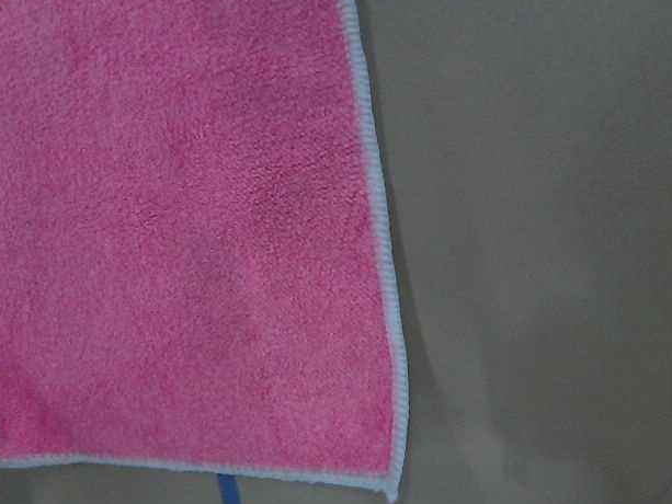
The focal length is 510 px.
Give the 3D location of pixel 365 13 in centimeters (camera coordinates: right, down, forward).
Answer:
(1.1, -8.6, 18.3)

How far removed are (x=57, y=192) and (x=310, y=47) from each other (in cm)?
14.9

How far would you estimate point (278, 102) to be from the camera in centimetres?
19.8

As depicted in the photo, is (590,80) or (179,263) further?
(179,263)

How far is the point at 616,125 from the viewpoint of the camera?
155mm

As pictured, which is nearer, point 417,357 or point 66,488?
point 417,357

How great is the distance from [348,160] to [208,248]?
2.87 inches

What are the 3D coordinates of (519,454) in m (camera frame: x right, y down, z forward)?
(0.065, 0.072, 0.178)

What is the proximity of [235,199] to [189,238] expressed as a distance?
30 mm

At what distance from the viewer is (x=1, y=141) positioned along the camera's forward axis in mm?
264

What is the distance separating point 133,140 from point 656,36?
0.667 ft

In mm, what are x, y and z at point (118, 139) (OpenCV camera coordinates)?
(-99, -51, 231)

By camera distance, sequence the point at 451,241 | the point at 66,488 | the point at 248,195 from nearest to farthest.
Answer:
the point at 451,241
the point at 248,195
the point at 66,488

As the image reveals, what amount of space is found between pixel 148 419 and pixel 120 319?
0.162 ft

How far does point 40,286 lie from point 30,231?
0.094 ft

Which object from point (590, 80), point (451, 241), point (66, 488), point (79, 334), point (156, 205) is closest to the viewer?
point (590, 80)

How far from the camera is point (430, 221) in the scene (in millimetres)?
181

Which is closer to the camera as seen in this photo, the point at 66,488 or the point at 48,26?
the point at 48,26

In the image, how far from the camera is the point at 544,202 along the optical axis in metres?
0.17

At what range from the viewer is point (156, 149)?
22.4cm

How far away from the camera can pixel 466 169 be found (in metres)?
0.17

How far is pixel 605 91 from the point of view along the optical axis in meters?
0.15

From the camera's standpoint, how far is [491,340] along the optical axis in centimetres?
17.7
